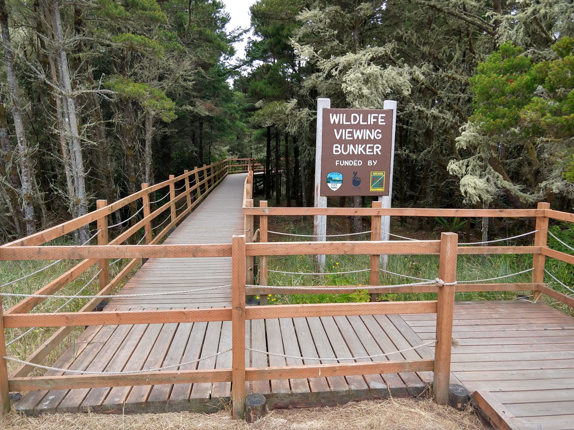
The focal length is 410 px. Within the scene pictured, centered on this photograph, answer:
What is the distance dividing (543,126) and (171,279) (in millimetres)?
5339

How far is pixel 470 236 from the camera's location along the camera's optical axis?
44.7 feet

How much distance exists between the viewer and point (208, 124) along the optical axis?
2214cm

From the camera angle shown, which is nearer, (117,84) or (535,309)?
(535,309)

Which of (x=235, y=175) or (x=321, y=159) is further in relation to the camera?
(x=235, y=175)

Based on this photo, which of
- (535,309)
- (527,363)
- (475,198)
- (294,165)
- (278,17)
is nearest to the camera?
(527,363)

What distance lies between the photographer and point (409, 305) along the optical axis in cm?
295

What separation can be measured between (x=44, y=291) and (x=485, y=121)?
6514 millimetres

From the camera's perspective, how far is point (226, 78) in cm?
2214

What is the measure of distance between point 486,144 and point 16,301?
8245mm

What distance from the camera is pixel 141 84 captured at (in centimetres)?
1161

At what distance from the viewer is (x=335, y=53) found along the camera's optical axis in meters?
12.3

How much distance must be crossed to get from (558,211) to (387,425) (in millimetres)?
3332

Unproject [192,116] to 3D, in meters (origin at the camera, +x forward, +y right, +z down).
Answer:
(21.31, -4.95, -5.14)

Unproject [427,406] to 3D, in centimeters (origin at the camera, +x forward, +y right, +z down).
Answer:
(295, 102, 138)

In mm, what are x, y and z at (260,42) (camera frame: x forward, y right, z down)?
(19531, -1283, -8256)

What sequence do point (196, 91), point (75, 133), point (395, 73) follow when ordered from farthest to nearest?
point (196, 91), point (75, 133), point (395, 73)

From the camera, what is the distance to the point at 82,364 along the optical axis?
3324 millimetres

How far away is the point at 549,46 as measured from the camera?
8812mm

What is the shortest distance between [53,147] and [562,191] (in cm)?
1696

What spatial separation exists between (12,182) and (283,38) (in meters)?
10.1

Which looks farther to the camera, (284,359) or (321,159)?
(321,159)

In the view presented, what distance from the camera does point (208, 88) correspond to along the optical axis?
20219 millimetres
